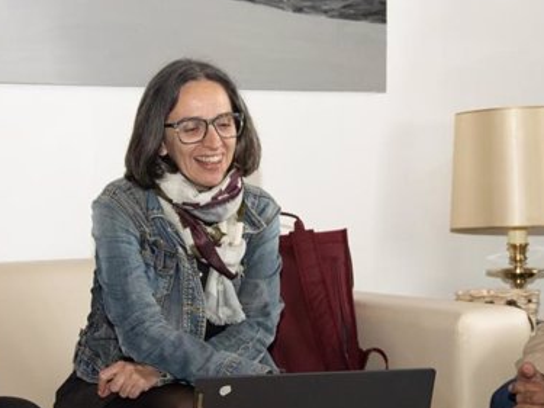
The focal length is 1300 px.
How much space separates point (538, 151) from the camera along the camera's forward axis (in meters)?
3.46

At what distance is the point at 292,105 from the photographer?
360 cm

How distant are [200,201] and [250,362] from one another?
357 millimetres

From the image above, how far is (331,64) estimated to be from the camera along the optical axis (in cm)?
363

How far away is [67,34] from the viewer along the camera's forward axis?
3255mm

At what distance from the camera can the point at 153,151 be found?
2.78 metres

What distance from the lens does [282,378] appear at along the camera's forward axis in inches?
75.1

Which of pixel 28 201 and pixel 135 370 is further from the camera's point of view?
pixel 28 201

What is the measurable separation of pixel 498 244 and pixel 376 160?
52 cm

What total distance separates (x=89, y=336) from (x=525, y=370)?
36.2 inches

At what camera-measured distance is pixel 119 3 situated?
10.9 ft

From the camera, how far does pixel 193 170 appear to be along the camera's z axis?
110 inches

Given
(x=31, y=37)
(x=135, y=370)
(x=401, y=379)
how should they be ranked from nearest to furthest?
(x=401, y=379) < (x=135, y=370) < (x=31, y=37)

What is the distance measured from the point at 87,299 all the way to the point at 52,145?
18.0 inches

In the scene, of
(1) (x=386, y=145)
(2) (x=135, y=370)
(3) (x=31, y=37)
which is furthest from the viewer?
(1) (x=386, y=145)

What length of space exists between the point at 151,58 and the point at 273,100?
39cm

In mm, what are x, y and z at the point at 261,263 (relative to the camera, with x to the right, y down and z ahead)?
(-22, 130, 2848)

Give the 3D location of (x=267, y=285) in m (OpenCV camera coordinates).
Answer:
(-0.01, 0.18, 2.84)

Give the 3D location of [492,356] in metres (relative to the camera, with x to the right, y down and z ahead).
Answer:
(0.49, 0.34, 2.90)

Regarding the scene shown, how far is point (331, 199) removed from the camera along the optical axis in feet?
12.2

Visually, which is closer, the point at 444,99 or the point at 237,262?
the point at 237,262

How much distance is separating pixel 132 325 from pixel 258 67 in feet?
3.61
